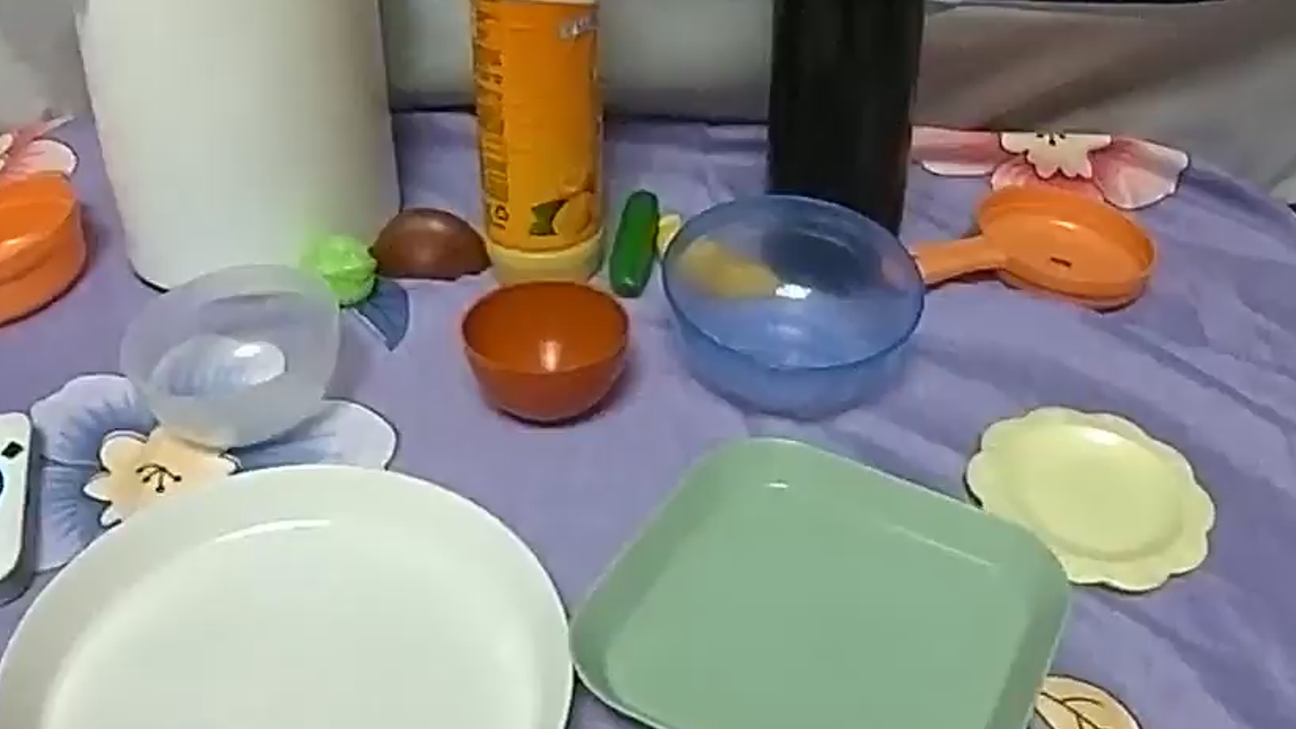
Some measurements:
**To get to the brown-orange bowl near column 542, row 347, does the large white round plate near column 333, row 652 need to travel up or down in the frame?**
up

**In terms of width, is the blue bowl near column 796, row 304 larger than 4 cm? (yes/no)**
yes

**Imagine sliding the large white round plate near column 333, row 652 to where the blue bowl near column 796, row 304 is: how far left/right, up/down and forward/back does it go, by the camera's axes? I need it in cm.**
17.2 cm to the right, then 13.6 cm up, then 11.0 cm forward

